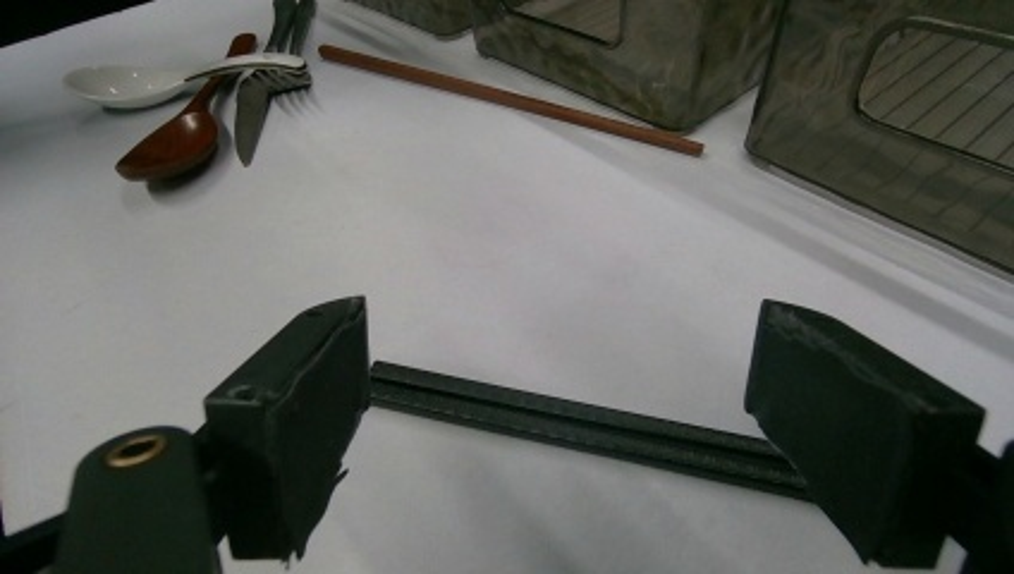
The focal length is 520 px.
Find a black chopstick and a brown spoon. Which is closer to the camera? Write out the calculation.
Black chopstick: pixel (575, 424), depth: about 14.2 cm
Brown spoon: pixel (180, 137), depth: about 25.7 cm
Compare the depths: 14.2 < 25.7
Closer: black chopstick
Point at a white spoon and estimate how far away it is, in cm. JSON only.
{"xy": [132, 80], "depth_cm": 31.4}
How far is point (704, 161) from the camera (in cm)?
21.3
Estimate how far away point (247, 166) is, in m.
0.257
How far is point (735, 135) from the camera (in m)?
0.221
